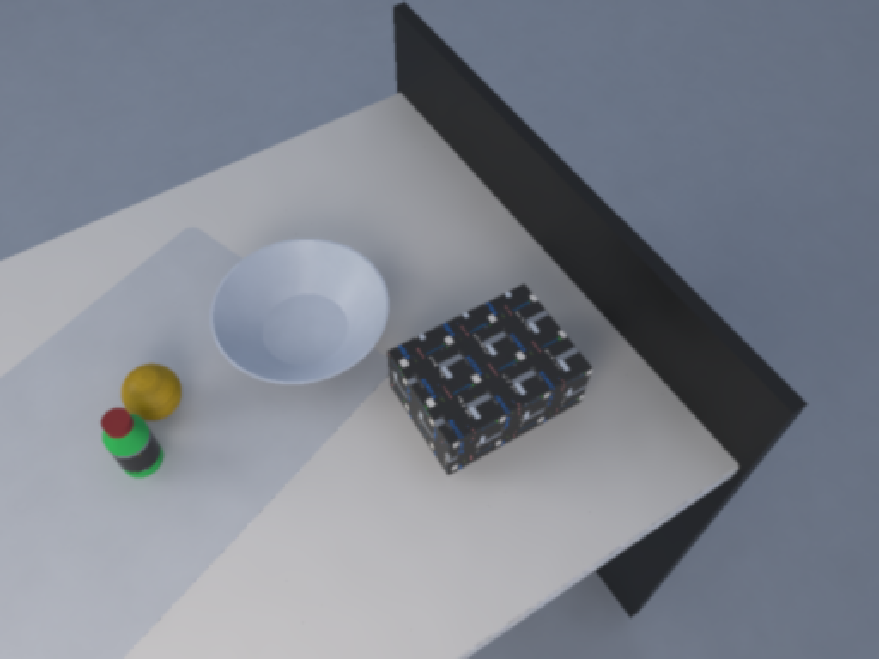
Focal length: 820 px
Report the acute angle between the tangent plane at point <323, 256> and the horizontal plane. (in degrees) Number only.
44
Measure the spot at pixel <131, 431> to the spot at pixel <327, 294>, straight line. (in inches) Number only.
11.8
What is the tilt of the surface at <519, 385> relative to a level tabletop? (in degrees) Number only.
0
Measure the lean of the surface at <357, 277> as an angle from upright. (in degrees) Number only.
46
